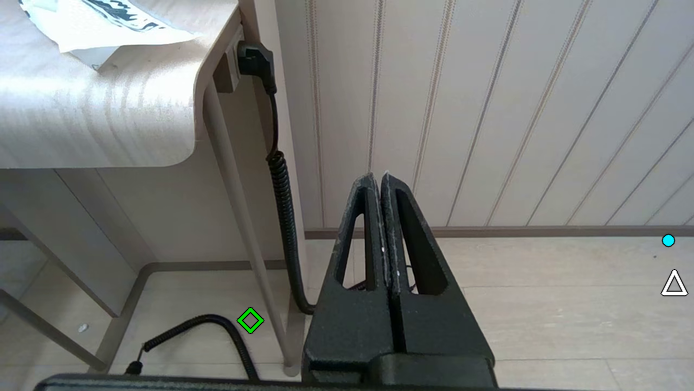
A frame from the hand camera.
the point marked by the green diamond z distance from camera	102.3cm
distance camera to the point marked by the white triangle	100.3cm
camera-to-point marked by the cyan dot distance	109.2cm
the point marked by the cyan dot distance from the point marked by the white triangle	15.5cm
